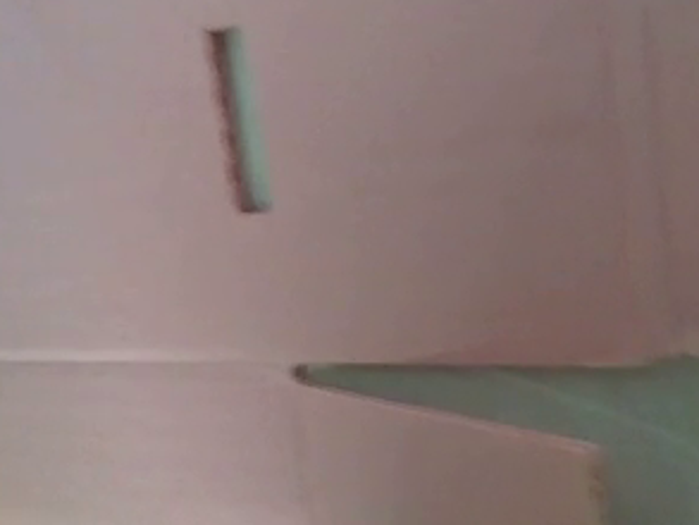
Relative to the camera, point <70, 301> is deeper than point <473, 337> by 3.2cm.
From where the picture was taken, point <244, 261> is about 11.3cm away.
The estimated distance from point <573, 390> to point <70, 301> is 7.1cm.
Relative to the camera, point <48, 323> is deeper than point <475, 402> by 3.4cm.
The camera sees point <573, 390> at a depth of 9.3cm.
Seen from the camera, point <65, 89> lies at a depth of 12.4cm.
